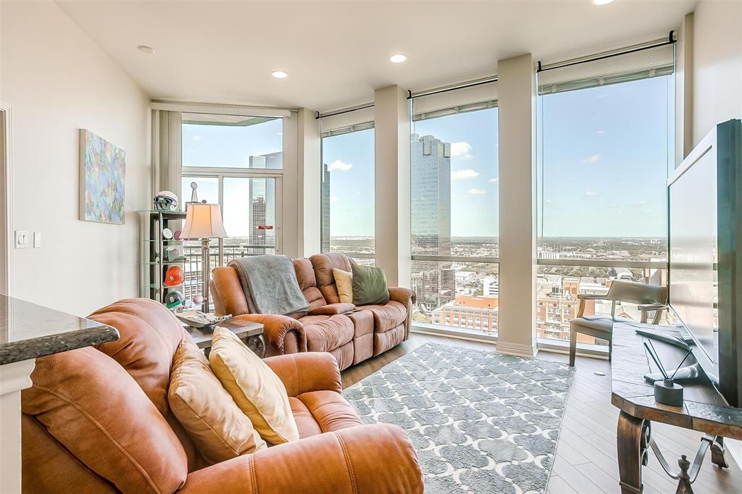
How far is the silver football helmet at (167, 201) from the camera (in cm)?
452.0
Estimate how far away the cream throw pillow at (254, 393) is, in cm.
117.5
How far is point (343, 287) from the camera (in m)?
3.90
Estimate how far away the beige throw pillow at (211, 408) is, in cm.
101.0
